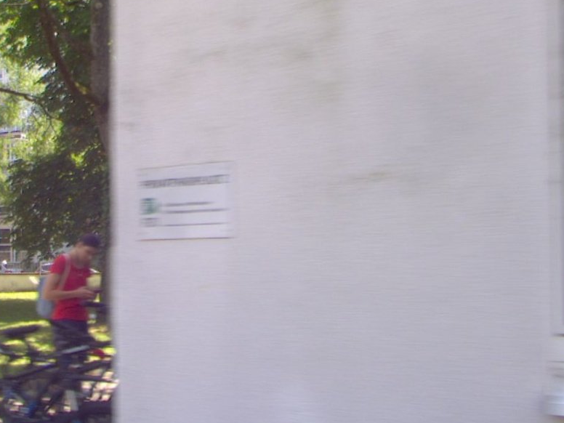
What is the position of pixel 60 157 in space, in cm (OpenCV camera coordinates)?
(-666, -159, 2063)

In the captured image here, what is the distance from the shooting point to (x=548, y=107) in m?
2.43

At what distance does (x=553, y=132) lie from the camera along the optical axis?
242 centimetres

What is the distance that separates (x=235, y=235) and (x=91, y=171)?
18099 mm

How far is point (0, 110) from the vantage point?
77.5ft

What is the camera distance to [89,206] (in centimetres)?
1768

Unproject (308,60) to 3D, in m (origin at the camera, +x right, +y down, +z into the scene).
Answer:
(0.07, -0.53, 2.71)

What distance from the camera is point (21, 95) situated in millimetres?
21110

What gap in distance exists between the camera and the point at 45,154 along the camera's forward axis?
2464 centimetres

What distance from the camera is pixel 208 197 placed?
2.80 metres

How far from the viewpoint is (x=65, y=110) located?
2001 centimetres

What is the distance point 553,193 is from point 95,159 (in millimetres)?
18585

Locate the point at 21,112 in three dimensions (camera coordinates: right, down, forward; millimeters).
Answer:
(-8725, -3234, 22810)

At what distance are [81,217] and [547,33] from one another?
17238mm

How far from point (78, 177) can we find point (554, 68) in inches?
765

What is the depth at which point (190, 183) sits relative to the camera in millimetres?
2804
